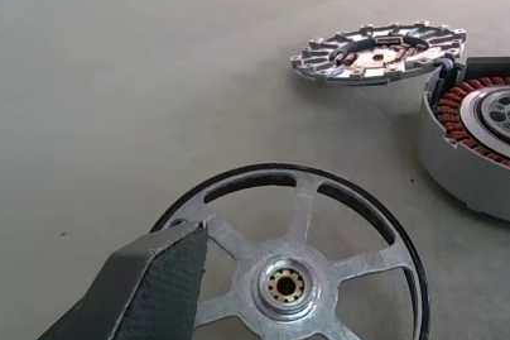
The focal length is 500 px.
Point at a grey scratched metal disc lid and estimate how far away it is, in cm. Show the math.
Pixel: (371, 53)
Edges: (292, 62), (463, 47)
Size in pixels = sqrt((463 - 292)^2 + (62 - 47)^2) = 172 px
Actual size: about 8.2 cm
Distance = focal length * actual size / size in pixels = 500 * 8.2 / 172 = 23.8 cm
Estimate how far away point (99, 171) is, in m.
0.195
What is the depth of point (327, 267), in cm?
13.3
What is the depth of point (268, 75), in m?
0.252
